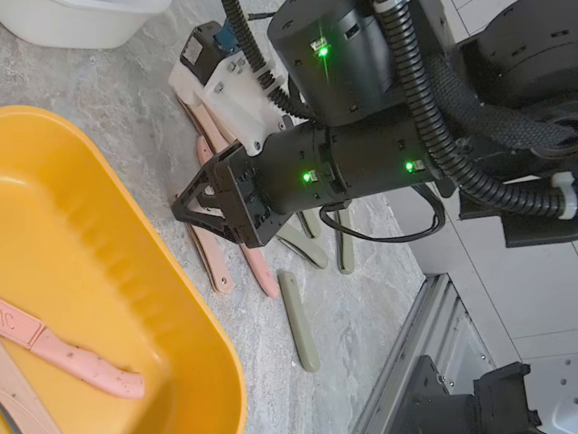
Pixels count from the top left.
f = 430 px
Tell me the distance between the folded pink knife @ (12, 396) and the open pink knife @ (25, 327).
39 millimeters

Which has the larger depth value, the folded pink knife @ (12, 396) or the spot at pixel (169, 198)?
the spot at pixel (169, 198)

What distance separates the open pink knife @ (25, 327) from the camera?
226 millimeters

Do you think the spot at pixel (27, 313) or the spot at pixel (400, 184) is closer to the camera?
the spot at pixel (27, 313)

